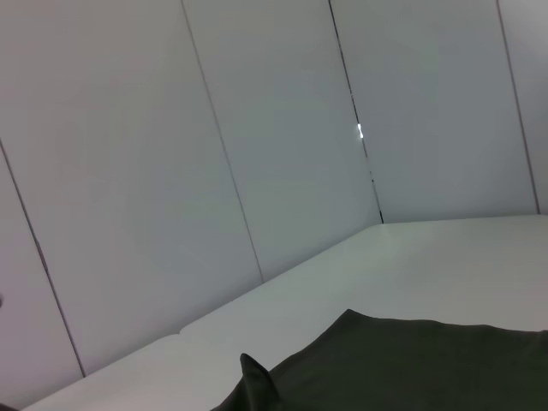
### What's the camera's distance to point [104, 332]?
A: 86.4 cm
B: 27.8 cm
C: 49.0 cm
A

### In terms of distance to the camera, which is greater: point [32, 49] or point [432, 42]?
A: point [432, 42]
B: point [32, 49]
A

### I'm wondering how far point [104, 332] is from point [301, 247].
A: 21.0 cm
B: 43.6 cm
B

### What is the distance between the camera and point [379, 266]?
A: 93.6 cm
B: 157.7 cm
A

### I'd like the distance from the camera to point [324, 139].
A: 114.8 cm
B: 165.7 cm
A

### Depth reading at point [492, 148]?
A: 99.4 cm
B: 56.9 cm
A

